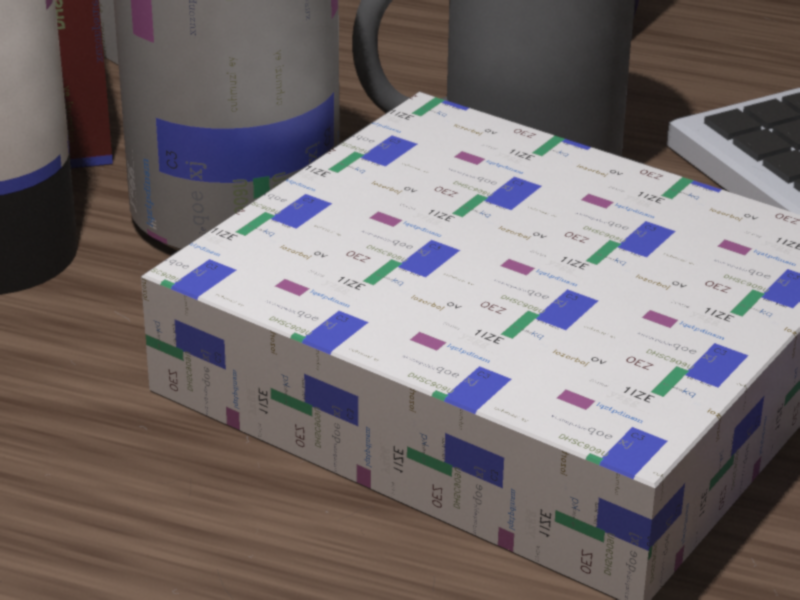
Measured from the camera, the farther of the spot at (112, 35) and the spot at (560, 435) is the spot at (112, 35).
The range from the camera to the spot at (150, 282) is sixty centimetres.
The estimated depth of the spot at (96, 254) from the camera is seventy centimetres.
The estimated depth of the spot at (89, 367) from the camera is sixty-four centimetres.
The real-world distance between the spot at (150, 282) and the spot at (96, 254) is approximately ten centimetres.
